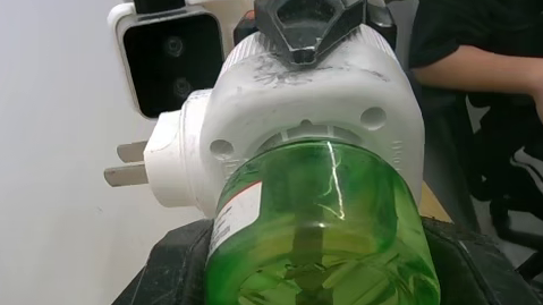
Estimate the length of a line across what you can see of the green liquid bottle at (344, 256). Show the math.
Real size: about 3.6 cm
Endpoints: (210, 256), (429, 256)
Size in the image = 429 - 210 = 219 px
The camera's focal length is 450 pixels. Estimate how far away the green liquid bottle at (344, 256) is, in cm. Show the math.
Depth = focal length * real size / size in the image = 450 * 3.6 / 219 = 7.4 cm
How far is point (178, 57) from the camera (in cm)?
17.7
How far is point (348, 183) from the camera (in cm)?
7.7
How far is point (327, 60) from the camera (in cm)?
9.2
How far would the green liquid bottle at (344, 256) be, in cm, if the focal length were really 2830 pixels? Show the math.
Depth = focal length * real size / size in the image = 2830 * 3.6 / 219 = 46.5 cm
